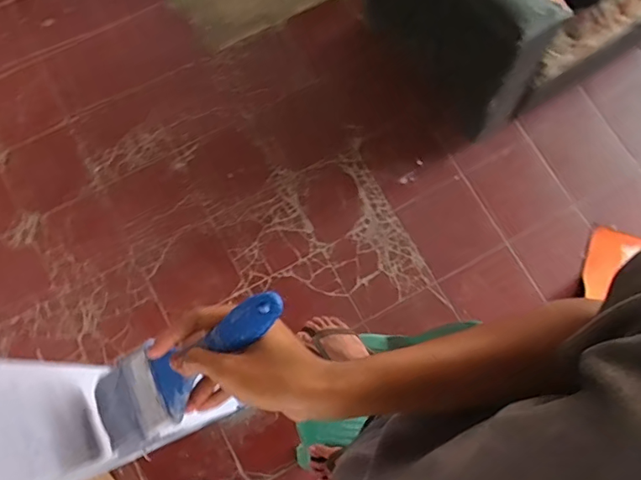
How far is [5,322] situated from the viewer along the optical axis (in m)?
1.94

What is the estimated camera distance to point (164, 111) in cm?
223.4

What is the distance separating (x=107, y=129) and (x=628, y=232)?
2203 millimetres

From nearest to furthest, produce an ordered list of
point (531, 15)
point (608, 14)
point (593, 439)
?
1. point (593, 439)
2. point (531, 15)
3. point (608, 14)

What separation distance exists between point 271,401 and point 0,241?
2102mm

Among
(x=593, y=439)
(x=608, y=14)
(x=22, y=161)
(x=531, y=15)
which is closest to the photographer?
(x=593, y=439)

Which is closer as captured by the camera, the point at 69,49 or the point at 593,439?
the point at 593,439

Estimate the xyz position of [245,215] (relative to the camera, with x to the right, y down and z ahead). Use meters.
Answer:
(-0.307, -0.098, 2.052)

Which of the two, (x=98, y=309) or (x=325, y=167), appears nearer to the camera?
(x=98, y=309)

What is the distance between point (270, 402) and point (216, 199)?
1.83 m

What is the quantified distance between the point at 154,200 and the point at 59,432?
1.83 metres

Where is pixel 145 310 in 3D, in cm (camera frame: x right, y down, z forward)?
(-70.2, 28.6, 198.6)

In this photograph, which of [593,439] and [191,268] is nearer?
[593,439]

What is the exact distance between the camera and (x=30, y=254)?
78.58 inches

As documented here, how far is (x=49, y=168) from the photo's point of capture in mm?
2164

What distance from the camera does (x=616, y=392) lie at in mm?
222

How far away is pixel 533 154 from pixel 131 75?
180.3 centimetres

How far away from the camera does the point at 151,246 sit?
2.06 metres

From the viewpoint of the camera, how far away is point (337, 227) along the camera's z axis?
6.883 ft

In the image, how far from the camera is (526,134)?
2.11m

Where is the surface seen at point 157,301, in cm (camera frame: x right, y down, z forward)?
(-65.5, 24.8, 198.8)

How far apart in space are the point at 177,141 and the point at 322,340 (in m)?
1.22

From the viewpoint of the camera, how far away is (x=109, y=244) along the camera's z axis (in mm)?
2066
